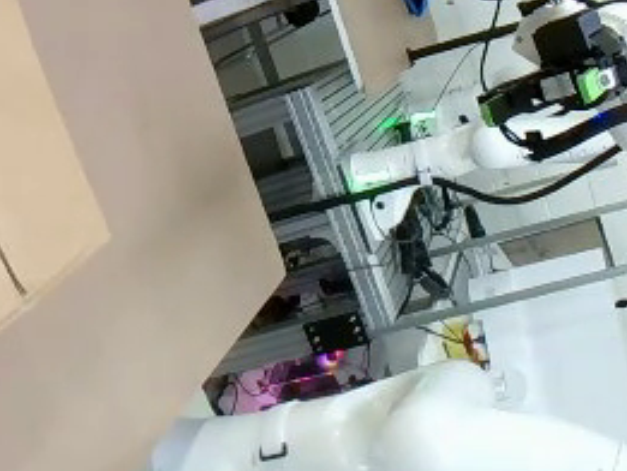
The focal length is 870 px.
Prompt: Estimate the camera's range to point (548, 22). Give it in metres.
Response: Around 0.779 m.

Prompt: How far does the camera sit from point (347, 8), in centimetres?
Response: Around 180.8 cm.

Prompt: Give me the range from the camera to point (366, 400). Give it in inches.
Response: Around 36.9 in.

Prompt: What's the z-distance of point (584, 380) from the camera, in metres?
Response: Around 1.917 m.

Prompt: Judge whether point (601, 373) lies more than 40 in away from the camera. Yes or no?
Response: Yes.

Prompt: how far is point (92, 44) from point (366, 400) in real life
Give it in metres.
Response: Around 0.474 m.

